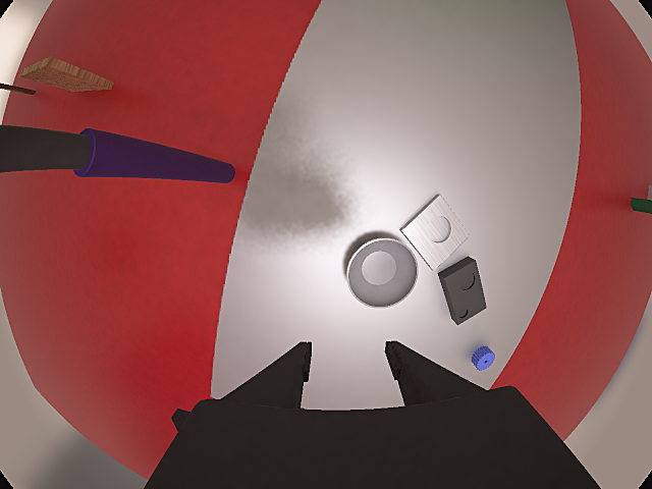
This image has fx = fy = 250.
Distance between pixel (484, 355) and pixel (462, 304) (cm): 12.7 centimeters
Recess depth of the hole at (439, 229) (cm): 0.7 centimeters
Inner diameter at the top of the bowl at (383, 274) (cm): 8.5 centimeters
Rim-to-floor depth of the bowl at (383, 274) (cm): 2.7 centimeters
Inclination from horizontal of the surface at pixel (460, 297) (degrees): 0 deg
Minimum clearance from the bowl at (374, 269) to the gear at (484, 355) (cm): 20.2 centimeters
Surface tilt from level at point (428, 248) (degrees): 1 deg
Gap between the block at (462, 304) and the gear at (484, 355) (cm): 9.2 centimeters
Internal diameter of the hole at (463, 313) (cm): 1.6 centimeters
